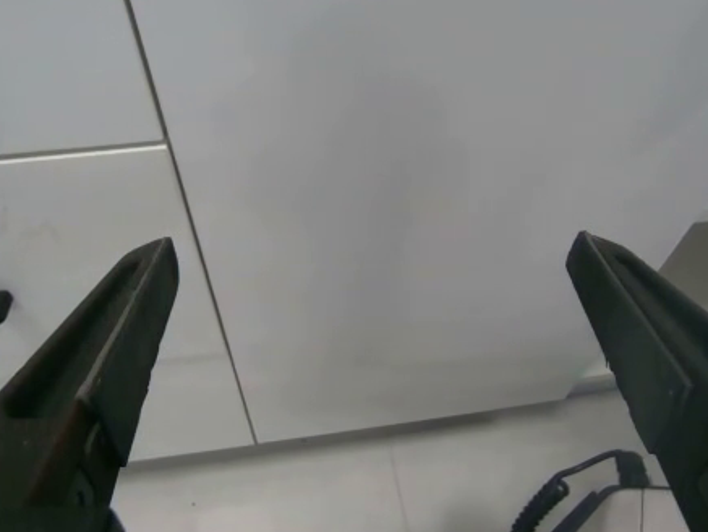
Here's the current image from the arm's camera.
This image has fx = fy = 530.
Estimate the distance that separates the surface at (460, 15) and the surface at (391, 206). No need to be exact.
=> Roughly 5 in
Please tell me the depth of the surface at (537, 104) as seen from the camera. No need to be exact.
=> Roughly 13 in
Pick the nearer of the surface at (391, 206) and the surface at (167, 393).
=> The surface at (391, 206)
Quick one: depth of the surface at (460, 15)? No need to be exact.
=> Roughly 11 in
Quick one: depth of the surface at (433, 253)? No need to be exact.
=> Roughly 16 in
